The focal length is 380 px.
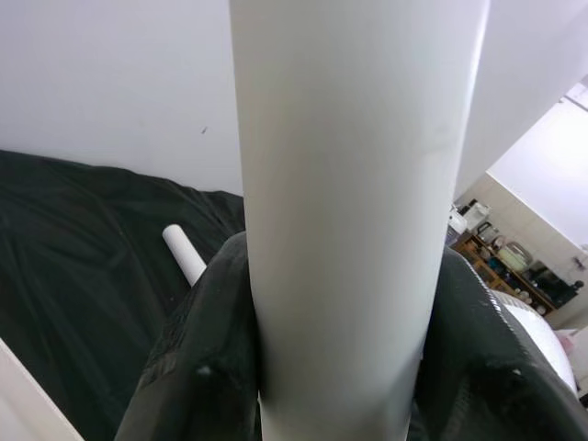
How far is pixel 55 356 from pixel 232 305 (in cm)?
35.8

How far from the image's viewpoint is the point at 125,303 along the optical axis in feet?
1.421

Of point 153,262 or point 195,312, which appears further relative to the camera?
point 153,262

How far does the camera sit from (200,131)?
2.090ft

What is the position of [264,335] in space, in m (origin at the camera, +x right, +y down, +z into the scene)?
(-0.006, 0.020, 0.065)

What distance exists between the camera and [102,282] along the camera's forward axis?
0.436 metres

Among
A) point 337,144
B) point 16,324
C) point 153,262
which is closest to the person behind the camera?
point 337,144

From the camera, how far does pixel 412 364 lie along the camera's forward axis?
66 millimetres

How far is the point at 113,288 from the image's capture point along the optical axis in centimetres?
44.0

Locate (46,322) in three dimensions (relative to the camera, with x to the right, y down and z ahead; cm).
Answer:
(-23.9, 9.8, 35.2)

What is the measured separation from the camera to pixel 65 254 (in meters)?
0.431

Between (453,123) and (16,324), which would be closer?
(453,123)

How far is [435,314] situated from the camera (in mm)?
65

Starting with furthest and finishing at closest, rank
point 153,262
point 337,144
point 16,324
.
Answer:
point 153,262, point 16,324, point 337,144

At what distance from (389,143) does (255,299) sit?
0.034 meters

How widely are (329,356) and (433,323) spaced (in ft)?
0.064

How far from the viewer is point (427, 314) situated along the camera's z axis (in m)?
0.064

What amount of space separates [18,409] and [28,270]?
0.502 ft

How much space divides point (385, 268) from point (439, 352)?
1.9cm

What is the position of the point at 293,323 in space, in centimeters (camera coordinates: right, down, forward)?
(-0.1, 1.7, 6.1)

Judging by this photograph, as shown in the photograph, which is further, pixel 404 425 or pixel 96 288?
pixel 96 288

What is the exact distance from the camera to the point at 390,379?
0.063 meters
